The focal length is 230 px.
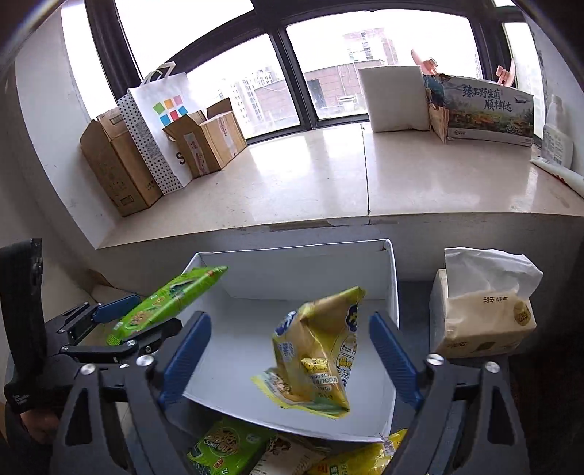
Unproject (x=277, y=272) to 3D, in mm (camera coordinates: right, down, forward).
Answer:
(-14, 27, 318)

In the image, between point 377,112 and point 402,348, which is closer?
point 402,348

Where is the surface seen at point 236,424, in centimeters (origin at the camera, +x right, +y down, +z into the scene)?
(-6.1, 20.2, 20.4)

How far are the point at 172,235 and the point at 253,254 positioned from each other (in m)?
0.215

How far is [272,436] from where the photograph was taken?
0.603ft

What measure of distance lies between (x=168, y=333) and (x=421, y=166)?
41.8 centimetres

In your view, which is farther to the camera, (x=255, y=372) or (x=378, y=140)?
(x=378, y=140)

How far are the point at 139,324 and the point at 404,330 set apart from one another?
1.003 feet

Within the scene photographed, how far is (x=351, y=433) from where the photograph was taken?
191mm

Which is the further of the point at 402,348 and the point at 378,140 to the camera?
the point at 378,140

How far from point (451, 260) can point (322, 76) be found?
71.3 cm

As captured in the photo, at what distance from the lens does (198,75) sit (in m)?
0.624

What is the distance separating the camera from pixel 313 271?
298 mm

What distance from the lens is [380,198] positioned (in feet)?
0.928

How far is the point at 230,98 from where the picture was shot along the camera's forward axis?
69.4 cm

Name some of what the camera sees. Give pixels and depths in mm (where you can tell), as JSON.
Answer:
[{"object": "yellow snack bag", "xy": [318, 354]}, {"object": "tissue pack", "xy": [482, 311]}, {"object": "box", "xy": [243, 377], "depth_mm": 286}, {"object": "green pack", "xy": [168, 300]}]

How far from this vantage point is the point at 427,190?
265 millimetres

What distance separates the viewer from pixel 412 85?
1.188ft
